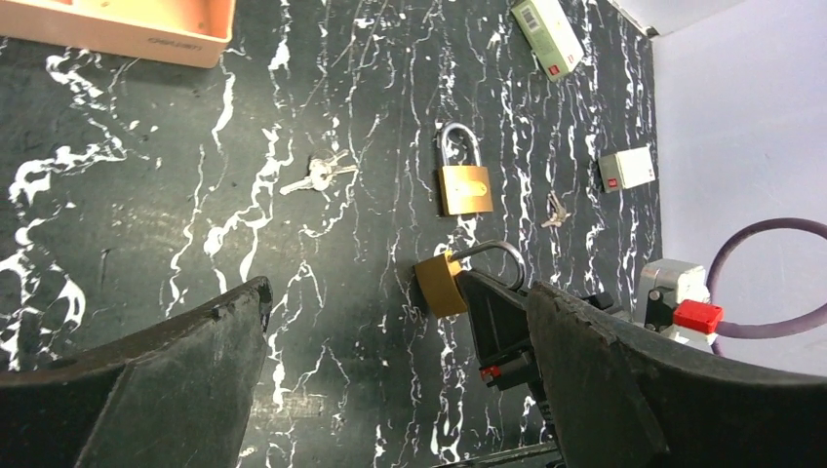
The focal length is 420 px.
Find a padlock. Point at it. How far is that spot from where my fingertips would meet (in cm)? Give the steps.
Where the fingertips would meet: pixel (399, 288), depth ~ 14.9 cm
Padlock: pixel (463, 179), depth ~ 44.0 cm
Ahead = object depth - fingertip depth = 44.0 - 14.9 = 29.1 cm
Right of the fingertips ~ 6.3 cm
Down from the fingertips ~ -7.8 cm
Straight-line distance = sqrt(ahead**2 + right**2 + down**2) = sqrt(29.1**2 + 6.3**2 + (-7.8)**2) = 30.8 cm
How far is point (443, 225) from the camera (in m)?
0.438
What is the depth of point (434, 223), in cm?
43.1
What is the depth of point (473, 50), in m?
0.497
